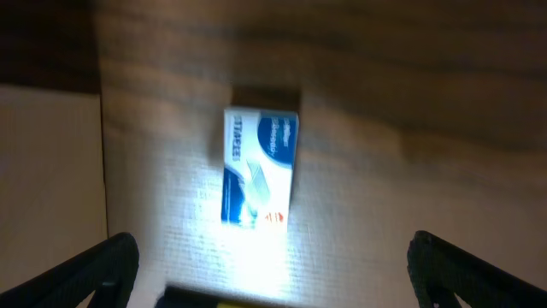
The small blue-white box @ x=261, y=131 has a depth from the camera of 4.5 inches.
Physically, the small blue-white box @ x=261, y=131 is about 2.1 inches in length.
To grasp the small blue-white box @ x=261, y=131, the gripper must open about 1.1 inches.
